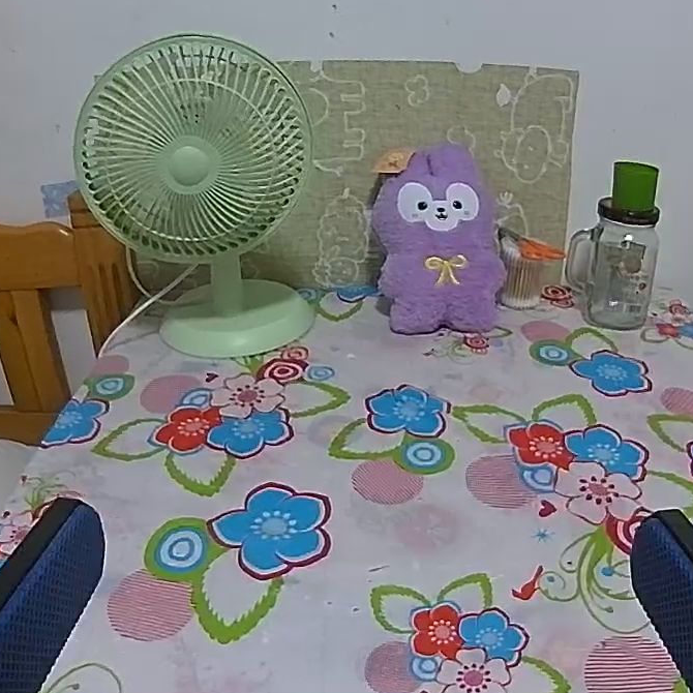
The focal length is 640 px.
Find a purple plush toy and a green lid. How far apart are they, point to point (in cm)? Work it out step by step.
Purple plush toy: pixel (434, 213), depth ≈ 68.9 cm
Green lid: pixel (635, 180), depth ≈ 63.7 cm
Offset in the image plane ≈ 22.0 cm
Depth offset = 68.9 - 63.7 = 5.2 cm
Distance = √(offset in the image plane² + depth offset²) = √(22.0² + 5.2²) = 22.6 cm
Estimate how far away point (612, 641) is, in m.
0.322
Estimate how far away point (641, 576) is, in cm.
10.2
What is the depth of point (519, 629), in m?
0.338
